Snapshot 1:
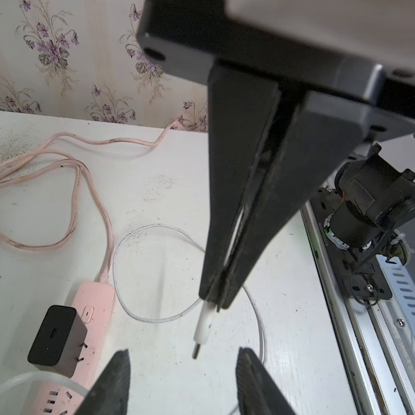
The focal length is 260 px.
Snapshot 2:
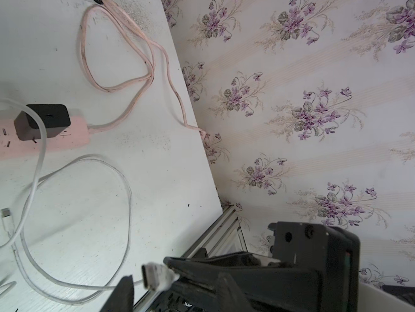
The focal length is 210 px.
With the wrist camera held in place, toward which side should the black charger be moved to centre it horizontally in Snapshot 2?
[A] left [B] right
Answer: [B] right
